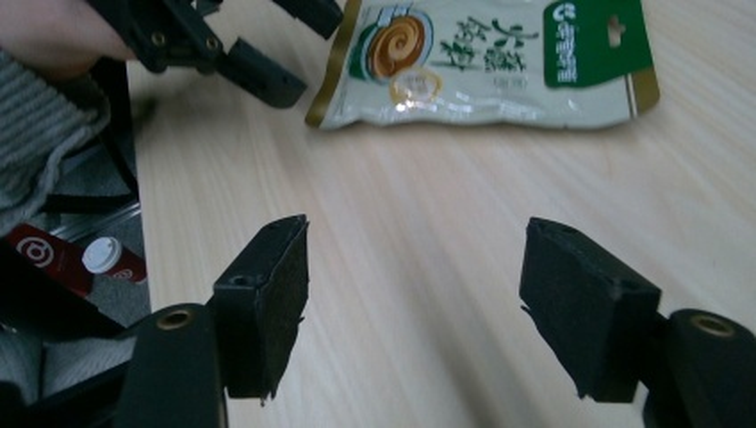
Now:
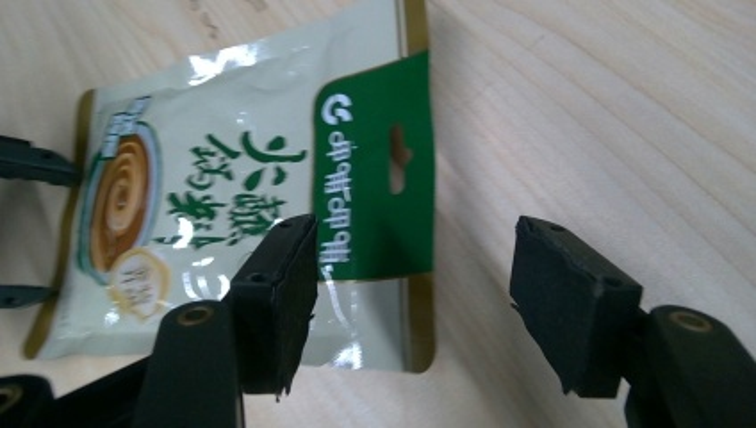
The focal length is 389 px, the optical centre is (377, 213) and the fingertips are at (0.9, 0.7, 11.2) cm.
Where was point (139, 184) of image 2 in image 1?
[416, 37]
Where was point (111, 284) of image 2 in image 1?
[392, 84]
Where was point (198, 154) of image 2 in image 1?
[461, 25]
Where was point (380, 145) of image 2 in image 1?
[597, 29]
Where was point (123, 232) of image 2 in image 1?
[402, 59]
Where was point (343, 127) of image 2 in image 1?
[568, 21]
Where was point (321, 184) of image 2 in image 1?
[552, 48]
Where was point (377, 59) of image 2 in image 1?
out of view
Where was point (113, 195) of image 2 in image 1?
[391, 42]
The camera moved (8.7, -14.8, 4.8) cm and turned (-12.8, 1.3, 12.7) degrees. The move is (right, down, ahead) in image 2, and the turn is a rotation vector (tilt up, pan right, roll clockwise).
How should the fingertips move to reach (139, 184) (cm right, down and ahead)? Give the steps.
In image 1: (416, 37)
Lens distortion: small
With the camera's turn undone = (416, 37) rotated by (12.8, -1.3, -12.7) degrees = (356, -85)
Disparity in y = -85 - 184 = -269 px
Pixels from centre = -85 - 213 = -298 px
Depth = (focal length × move down - pixels from centre × move ahead) / disparity = (389 × (-14.8) - (-298) × 4.8) / (-269) = (-5757.2 - (-1430.4)) / (-269) = -4326.8 / (-269) = 16.1 cm
Right of the camera = (x - centre x) × depth / focal length = (139 - 377) × 16.1 / 389 = -9.9 cm
Down from the camera = (y - centre y) × depth / focal length = (184 - 213) × 16.1 / 389 = -1.2 cm
From the fingertips = (right, down, depth) - fingertips = (-9.9, -1.2, 16.1) - (0.9, 0.7, 11.2) = (-10.8, -1.9, 4.9) cm
Between the fingers? no
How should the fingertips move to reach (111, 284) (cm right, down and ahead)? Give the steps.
In image 1: (392, 84)
Lens distortion: small
With the camera's turn undone = (392, 84) rotated by (12.8, -1.3, -12.7) degrees = (342, -21)
Disparity in y = -21 - 284 = -305 px
Pixels from centre = -21 - 213 = -234 px
Depth = (focal length × move down - pixels from centre × move ahead) / disparity = (389 × (-14.8) - (-234) × 4.8) / (-305) = (-5757.2 - (-1123.2)) / (-305) = -4634 / (-305) = 15.2 cm
Right of the camera = (x - centre x) × depth / focal length = (111 - 377) × 15.2 / 389 = -10.4 cm
Down from the camera = (y - centre y) × depth / focal length = (284 - 213) × 15.2 / 389 = 2.8 cm
From the fingertips = (right, down, depth) - fingertips = (-10.4, 2.8, 15.2) - (0.9, 0.7, 11.2) = (-11.3, 2.1, 4.0) cm
Between the fingers? no
